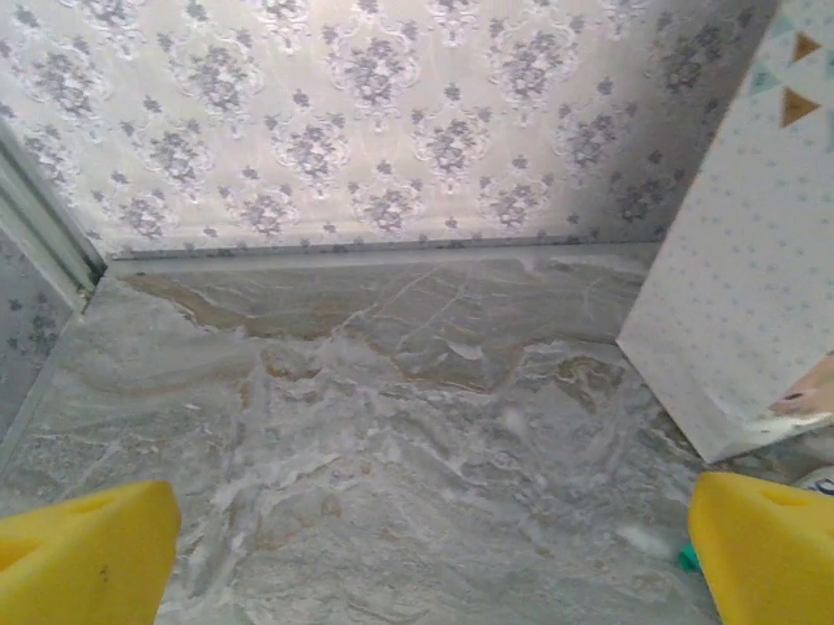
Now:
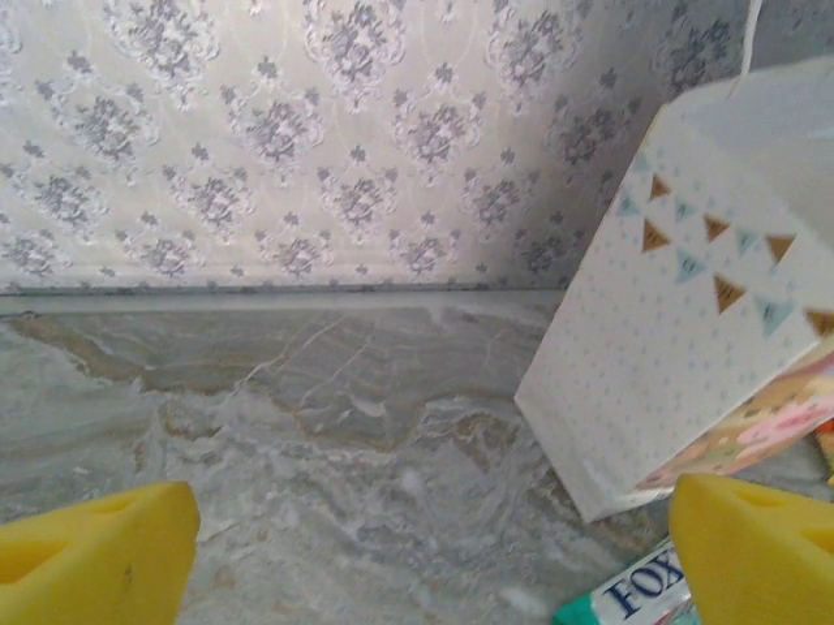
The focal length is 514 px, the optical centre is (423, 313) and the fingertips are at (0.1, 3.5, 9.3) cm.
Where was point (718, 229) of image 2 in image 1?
out of view
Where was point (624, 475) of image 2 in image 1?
[758, 395]
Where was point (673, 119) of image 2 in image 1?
out of view
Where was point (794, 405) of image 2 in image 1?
out of view
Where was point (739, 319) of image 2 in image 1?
out of view
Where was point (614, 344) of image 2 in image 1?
[744, 245]
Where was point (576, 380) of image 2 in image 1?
[695, 299]
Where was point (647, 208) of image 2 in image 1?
[787, 75]
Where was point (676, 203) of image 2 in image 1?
[827, 58]
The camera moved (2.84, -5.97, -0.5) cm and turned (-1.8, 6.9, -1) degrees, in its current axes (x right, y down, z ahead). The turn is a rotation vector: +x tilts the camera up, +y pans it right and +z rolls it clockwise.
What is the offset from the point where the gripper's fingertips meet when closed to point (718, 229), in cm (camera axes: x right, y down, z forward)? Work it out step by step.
In image 1: out of view, so can't triangulate
Depth ≈ 21.3 cm
Right of the camera ≈ 12.4 cm
Down from the camera ≈ -3.5 cm
Offset = (right, down, depth) − fingertips = (12.4, -3.5, 21.3) − (0.1, 3.5, 9.3) = (12.3, -7.0, 12.0) cm
Is that point where the fingertips would close? no
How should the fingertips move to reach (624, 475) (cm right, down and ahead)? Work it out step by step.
In image 1: (758, 395)
Lens distortion: small
Without the rotation = (758, 395) rotated by (1.8, -6.9, 1) degrees = (673, 379)
Shift in y = 379 − 475 = -96 px
Pixels from centre = 379 − 313 = 66 px
Depth = (focal length × move down − pixels from centre × move ahead) ÷ shift = (514 × (-5.97) − 66 × (-0.5)) ÷ (-96) = (-3068.58 − (-33)) ÷ (-96) = -3035.58 ÷ (-96) = 31.6 cm
Right of the camera ≈ 12.6 cm
Down from the camera ≈ 10.1 cm
Offset = (right, down, depth) − fingertips = (12.6, 10.1, 31.6) − (0.1, 3.5, 9.3) = (12.5, 6.6, 22.3) cm
Is that point where the fingertips would close? no
